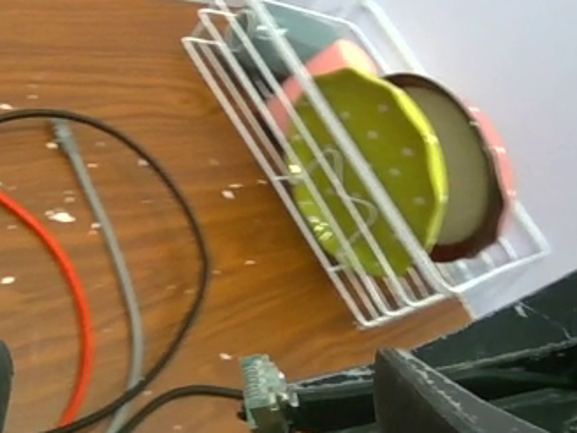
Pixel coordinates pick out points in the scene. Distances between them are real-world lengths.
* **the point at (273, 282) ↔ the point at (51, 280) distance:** 0.217 meters
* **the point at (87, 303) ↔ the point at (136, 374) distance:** 0.064 meters
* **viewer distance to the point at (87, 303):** 0.494 meters
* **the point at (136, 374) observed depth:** 0.483 meters
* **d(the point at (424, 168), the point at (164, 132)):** 0.249 meters
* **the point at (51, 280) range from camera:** 0.486 meters
